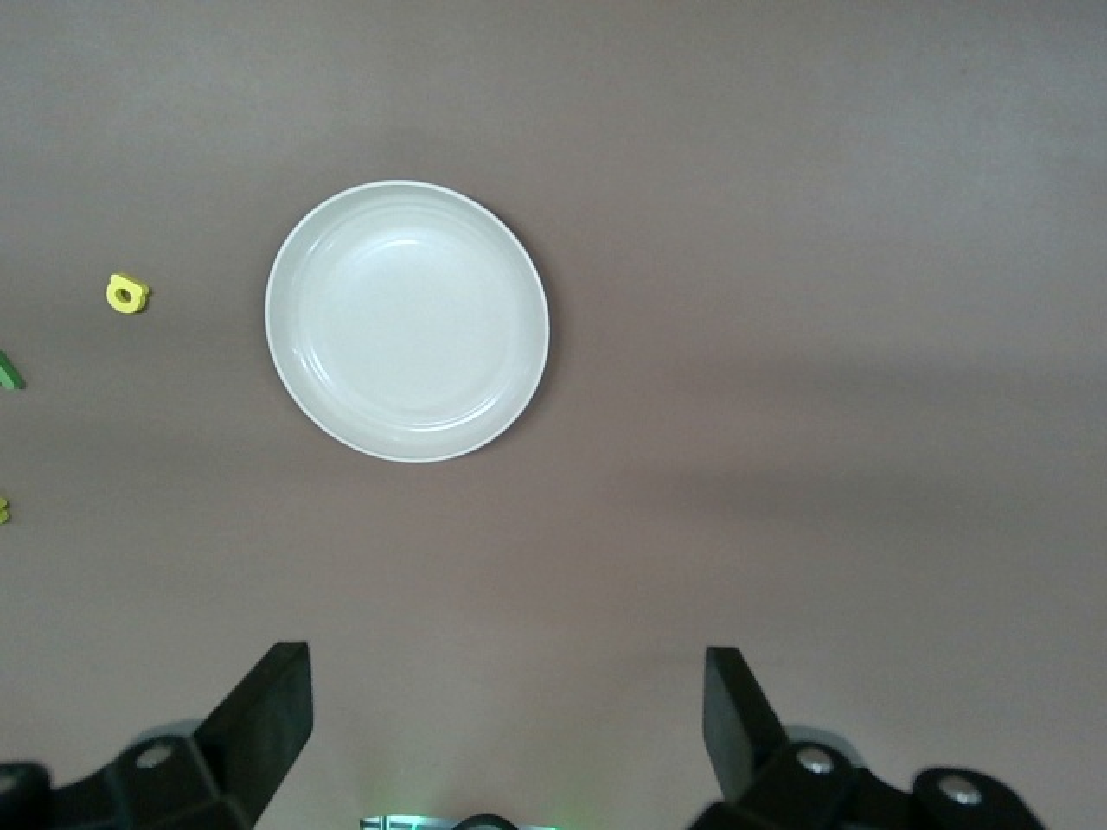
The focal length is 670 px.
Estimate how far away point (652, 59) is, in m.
0.434
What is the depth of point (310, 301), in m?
0.477
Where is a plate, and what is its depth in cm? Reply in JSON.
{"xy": [409, 315], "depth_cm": 48.3}
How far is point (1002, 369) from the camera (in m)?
0.494
